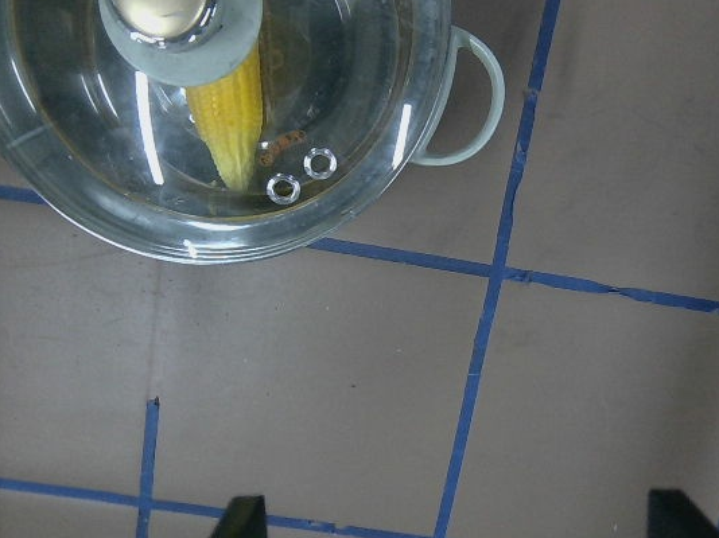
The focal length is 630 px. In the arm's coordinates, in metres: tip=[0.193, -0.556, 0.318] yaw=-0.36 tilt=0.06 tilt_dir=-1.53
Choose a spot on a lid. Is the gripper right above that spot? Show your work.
Lid: pixel (274, 104)
Where the gripper would land: (413, 286)
Offset right in the picture ≈ -0.089 m
Offset up in the picture ≈ 0.131 m
Picture right, in the arm's axes = (cos(yaw), sin(yaw)) = (cos(-0.36), sin(-0.36)) = (0.936, -0.352)
Picture up, in the arm's axes = (-sin(yaw), cos(yaw)) = (0.352, 0.936)
Move = offset right × picture right + offset up × picture up = -0.089 × (0.936, -0.352) + 0.131 × (0.352, 0.936) = (-0.037, 0.154) m
Goal = tip + move = (0.193, -0.556) + (-0.037, 0.154) = (0.156, -0.402) m
Length of the move = √((-0.037)² + 0.154²) = 0.158 m
Lined up (within 0.02 m)? 0.158 ≥ 0.02, so no
